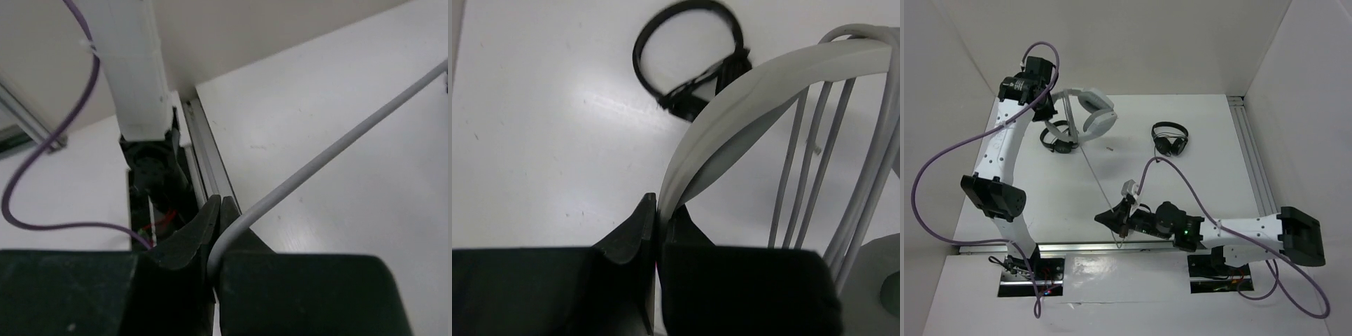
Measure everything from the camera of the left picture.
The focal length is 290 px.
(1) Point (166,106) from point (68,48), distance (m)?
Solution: Around 0.344 meters
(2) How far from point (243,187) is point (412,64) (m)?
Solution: Around 0.387 meters
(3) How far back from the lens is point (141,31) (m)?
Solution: Around 0.254 meters
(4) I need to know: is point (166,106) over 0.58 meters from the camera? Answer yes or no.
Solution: No
